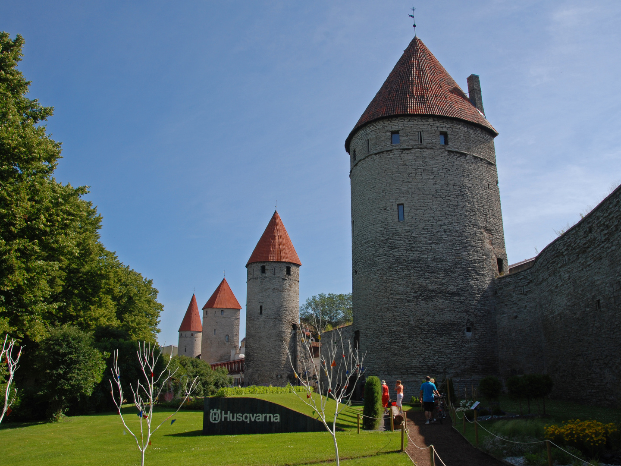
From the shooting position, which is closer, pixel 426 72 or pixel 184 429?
pixel 184 429

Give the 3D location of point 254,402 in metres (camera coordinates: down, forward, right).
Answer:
(4.42, 12.21, -1.45)

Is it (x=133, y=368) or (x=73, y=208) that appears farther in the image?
(x=133, y=368)

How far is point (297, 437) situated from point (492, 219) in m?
12.8

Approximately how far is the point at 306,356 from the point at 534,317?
20090 millimetres

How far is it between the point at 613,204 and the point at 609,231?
2.17 feet

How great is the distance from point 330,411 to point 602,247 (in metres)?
8.07

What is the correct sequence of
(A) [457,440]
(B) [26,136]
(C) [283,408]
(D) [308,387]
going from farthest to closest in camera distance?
1. (B) [26,136]
2. (C) [283,408]
3. (A) [457,440]
4. (D) [308,387]

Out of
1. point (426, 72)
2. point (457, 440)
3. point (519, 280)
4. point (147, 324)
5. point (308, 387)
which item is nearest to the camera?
point (308, 387)

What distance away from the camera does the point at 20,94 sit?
1571 cm

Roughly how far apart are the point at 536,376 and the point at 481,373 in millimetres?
6756

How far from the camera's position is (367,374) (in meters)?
18.0

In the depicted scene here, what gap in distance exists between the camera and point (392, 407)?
11125 mm

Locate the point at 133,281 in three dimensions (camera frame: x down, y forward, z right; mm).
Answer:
(3158, 30458, -11401)

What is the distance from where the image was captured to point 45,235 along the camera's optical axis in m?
14.9

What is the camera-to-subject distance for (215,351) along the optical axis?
49581mm

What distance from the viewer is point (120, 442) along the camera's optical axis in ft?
38.0

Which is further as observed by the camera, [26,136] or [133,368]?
[133,368]

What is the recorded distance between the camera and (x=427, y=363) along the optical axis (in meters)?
16.8

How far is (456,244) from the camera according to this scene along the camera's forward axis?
17928 mm

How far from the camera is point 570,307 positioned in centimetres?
1319

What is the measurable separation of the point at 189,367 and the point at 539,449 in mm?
20293

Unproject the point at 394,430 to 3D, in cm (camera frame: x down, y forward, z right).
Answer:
(450, 1056, 192)
